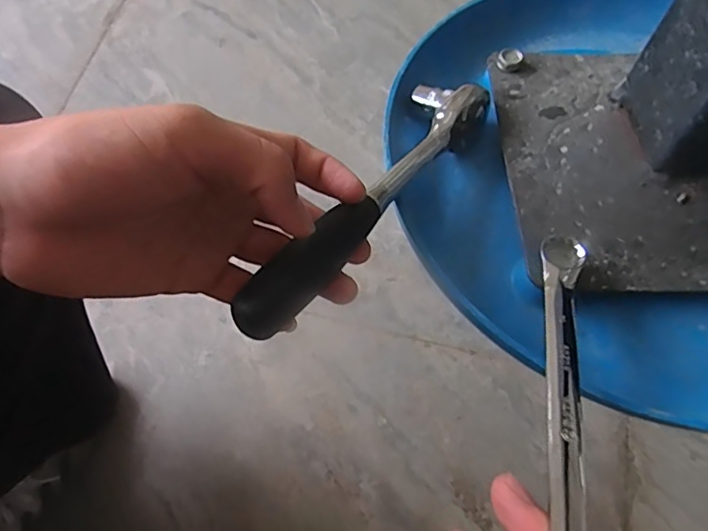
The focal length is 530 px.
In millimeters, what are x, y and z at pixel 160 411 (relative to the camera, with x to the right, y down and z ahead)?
(-216, 162, 586)

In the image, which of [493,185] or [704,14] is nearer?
[704,14]

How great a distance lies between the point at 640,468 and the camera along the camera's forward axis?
577 mm

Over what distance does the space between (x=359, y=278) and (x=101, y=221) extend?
0.496 metres

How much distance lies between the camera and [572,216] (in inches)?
10.65

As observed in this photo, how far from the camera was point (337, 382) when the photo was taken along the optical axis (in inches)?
23.66

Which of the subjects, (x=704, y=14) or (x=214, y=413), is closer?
(x=704, y=14)

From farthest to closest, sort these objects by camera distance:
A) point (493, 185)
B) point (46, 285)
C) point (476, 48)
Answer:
point (476, 48)
point (493, 185)
point (46, 285)

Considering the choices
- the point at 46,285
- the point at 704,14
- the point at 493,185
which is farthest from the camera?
the point at 493,185

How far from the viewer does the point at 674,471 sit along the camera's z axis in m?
0.577

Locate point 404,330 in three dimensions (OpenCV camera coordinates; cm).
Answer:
(5.8, 7.6, 62.6)

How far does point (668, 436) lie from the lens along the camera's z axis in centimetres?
59.1

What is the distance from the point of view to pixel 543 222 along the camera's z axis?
0.885 ft

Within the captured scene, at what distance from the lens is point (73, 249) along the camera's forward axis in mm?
182

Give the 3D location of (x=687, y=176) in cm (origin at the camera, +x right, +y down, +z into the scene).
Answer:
(16.2, -4.3, 26.5)

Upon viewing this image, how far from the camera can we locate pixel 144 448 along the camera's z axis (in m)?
0.569

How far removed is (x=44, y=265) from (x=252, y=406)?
435 mm

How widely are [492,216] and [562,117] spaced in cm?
6.7

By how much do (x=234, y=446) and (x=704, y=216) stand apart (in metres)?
0.479

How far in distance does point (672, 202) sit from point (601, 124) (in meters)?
0.055

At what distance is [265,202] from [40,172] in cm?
7.1

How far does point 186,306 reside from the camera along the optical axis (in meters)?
0.633
